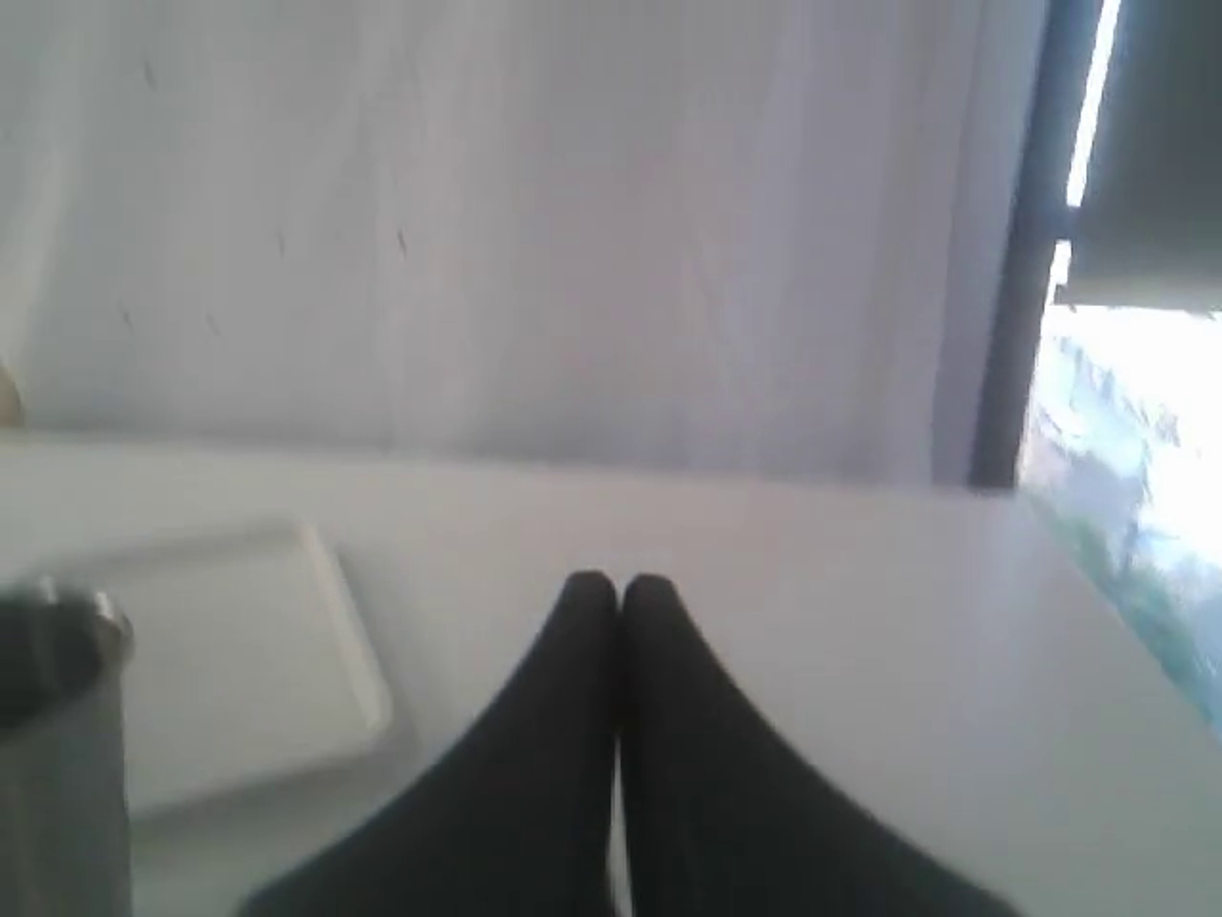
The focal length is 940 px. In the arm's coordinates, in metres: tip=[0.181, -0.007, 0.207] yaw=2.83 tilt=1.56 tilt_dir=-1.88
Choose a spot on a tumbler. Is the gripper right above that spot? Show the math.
Tumbler: at (58, 747)
Spot straight below the gripper: below the image
Offset right in the image ≈ -0.160 m
Offset up in the image ≈ 0.129 m
Image right, in the arm's axes = (cos(yaw), sin(yaw)) = (cos(2.83), sin(2.83)) = (-0.952, 0.307)
Image up, in the arm's axes = (-sin(yaw), cos(yaw)) = (-0.307, -0.952)
Move = offset right × image right + offset up × image up = -0.160 × (-0.952, 0.307) + 0.129 × (-0.307, -0.952) = (0.113, -0.172) m
Goal = tip + move = (0.181, -0.007) + (0.113, -0.172) = (0.294, -0.179) m
Length of the move = √(0.113² + (-0.172)²) = 0.206 m
Lined up (within 0.02 m)? 0.206 ≥ 0.02, so no
